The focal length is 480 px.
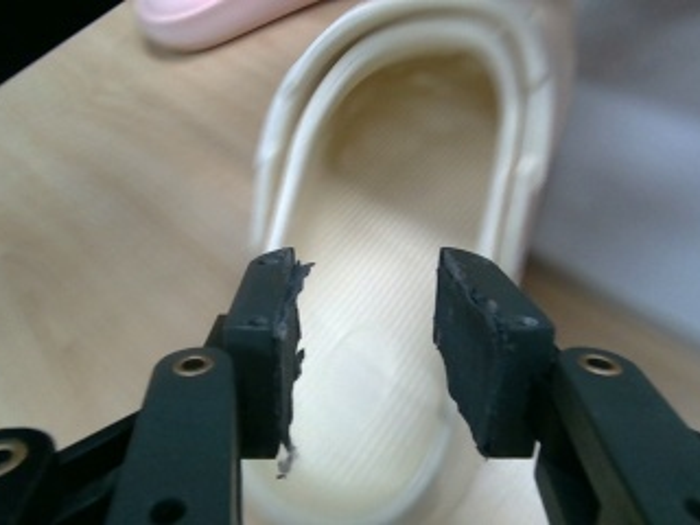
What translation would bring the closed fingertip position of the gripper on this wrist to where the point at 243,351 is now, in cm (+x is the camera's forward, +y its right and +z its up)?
(-3.9, -2.0, -0.7)

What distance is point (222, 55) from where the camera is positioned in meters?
0.339

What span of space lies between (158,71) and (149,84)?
1.5 centimetres

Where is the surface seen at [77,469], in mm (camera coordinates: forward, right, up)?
(60, -35, -27)

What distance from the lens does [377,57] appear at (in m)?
0.162

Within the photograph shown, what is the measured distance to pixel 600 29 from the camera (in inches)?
10.78

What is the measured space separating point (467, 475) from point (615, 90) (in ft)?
0.667

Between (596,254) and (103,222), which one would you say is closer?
(596,254)

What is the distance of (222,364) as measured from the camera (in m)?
0.070

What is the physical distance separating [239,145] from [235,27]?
11.3cm

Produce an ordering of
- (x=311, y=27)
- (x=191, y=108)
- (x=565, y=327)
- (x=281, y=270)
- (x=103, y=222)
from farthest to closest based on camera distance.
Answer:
(x=311, y=27) > (x=191, y=108) > (x=103, y=222) > (x=565, y=327) > (x=281, y=270)

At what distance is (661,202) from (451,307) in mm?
166

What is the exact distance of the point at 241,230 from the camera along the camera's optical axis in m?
0.251

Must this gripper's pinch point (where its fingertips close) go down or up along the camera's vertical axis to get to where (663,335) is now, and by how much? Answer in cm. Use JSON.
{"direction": "down", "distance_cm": 2.2}

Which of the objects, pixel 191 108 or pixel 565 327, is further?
pixel 191 108

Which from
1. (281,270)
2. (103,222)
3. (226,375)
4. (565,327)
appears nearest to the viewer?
(226,375)

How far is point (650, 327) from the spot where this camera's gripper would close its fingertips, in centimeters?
14.0

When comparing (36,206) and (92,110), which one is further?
(92,110)

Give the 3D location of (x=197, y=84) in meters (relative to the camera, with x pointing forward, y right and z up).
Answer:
(0.326, -0.106, 0.124)

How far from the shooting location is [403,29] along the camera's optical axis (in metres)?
0.157

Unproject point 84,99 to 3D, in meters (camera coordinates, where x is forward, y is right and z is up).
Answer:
(0.340, -0.196, 0.120)

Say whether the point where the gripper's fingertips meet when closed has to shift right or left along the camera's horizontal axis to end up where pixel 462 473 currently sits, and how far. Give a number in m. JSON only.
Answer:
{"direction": "right", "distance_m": 0.037}

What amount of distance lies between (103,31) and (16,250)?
0.219m

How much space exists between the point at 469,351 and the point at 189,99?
296 mm

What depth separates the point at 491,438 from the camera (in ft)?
0.258

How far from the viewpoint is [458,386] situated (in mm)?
91

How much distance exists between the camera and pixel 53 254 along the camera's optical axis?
0.265m
